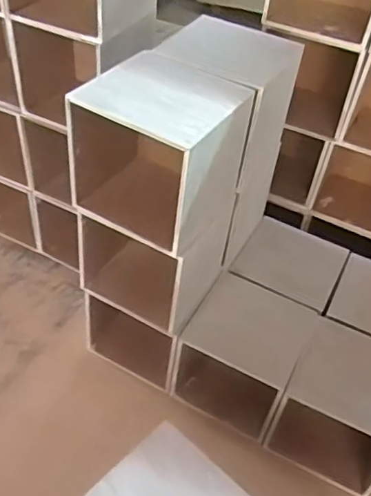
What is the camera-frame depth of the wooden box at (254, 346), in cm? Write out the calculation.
Edge pixels: (268, 290), (208, 414)
Actual size parallel to the image plane ~ 15.1 cm
Apparent size = sqrt((268 - 208)**2 + (414 - 290)**2) = 138 px
Focal length ~ 540 px
Distance from the camera = focal length * actual size / apparent size = 540 * 15.1 / 138 = 59.1 cm
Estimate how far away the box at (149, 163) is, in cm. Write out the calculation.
Edge pixels: (162, 55), (162, 248)
Actual size parallel to the image plane ~ 16.6 cm
Apparent size = 248 - 55 = 193 px
Distance from the camera = focal length * actual size / apparent size = 540 * 16.6 / 193 = 46.4 cm
